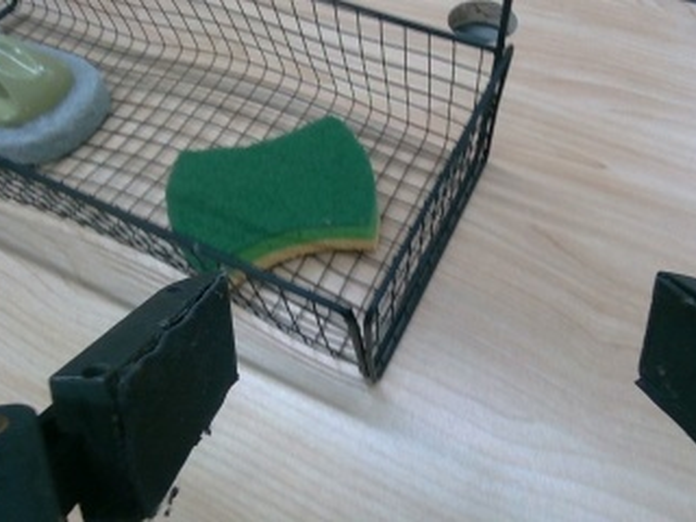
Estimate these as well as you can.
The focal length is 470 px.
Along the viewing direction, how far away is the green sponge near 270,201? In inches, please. 8.9
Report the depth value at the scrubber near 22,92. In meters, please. 0.257
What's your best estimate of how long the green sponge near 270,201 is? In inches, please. 3.9
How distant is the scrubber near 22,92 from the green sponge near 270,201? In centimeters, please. 16.0
